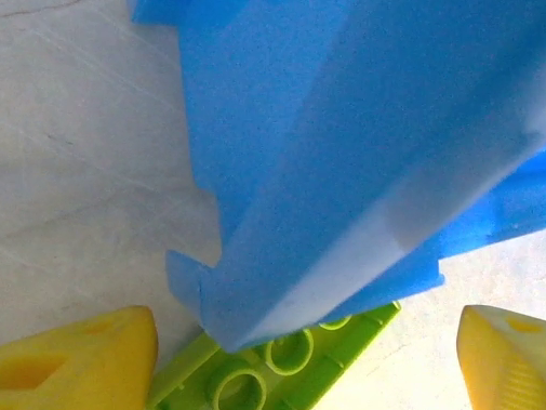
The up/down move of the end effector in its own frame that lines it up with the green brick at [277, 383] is 0.024 meters down.
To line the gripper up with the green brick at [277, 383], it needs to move 0.007 meters left.
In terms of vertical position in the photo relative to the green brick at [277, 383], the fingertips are further up.
